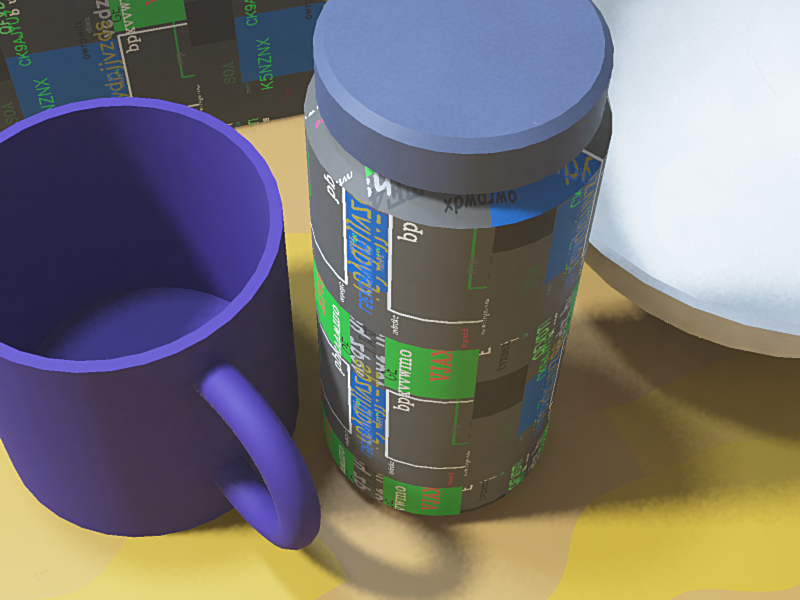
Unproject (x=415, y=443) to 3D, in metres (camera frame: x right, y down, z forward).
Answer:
(0.004, 0.035, 0.306)

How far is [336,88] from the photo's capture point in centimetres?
23.4

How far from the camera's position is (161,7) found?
0.377m

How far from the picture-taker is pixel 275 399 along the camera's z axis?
0.327 m

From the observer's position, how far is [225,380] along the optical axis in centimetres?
28.3

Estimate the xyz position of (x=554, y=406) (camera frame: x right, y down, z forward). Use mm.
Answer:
(44, 31, 364)

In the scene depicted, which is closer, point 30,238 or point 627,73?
point 30,238

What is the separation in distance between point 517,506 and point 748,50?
18.2 cm

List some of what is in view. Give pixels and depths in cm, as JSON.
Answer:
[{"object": "mug", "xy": [138, 276], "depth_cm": 37.6}]

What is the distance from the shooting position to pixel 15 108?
0.392 metres

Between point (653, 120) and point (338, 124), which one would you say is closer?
point (338, 124)

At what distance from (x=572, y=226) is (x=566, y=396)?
120 mm

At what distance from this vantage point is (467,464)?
31.5cm

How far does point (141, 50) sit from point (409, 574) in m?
0.178

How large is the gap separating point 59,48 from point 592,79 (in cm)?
20.1

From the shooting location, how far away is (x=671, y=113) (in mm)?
423

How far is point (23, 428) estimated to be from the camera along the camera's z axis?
0.989ft

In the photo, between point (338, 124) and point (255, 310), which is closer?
point (338, 124)
